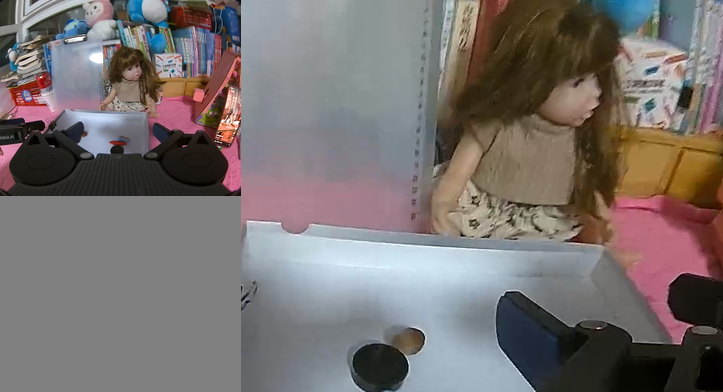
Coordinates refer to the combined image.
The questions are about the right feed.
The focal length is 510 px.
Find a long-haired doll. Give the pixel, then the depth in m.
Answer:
[532,148], 0.442 m

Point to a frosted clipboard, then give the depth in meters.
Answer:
[300, 53], 0.371 meters

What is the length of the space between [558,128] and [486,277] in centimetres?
14.1

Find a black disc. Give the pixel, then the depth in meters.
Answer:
[380,367], 0.288 meters

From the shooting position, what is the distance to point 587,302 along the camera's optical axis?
0.410 meters

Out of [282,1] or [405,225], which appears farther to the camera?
[405,225]

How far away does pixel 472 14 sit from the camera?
45.8 centimetres

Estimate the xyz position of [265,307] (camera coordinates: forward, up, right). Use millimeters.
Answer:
(308, -76, -140)

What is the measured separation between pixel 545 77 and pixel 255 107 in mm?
226

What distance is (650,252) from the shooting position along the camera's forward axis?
520 mm

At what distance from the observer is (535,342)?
0.118 meters

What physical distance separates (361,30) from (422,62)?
59 mm

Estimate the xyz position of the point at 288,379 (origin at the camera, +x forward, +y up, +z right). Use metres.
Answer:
(0.267, -0.108, -0.108)

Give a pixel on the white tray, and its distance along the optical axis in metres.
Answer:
(436,252), 0.386 metres

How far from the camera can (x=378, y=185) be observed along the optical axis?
41.2cm

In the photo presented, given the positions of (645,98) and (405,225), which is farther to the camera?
(645,98)

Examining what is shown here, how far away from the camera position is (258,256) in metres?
0.343

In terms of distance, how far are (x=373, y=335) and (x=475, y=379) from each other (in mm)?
73

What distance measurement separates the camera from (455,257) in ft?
1.284

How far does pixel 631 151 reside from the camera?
578 millimetres

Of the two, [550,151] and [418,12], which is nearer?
[418,12]
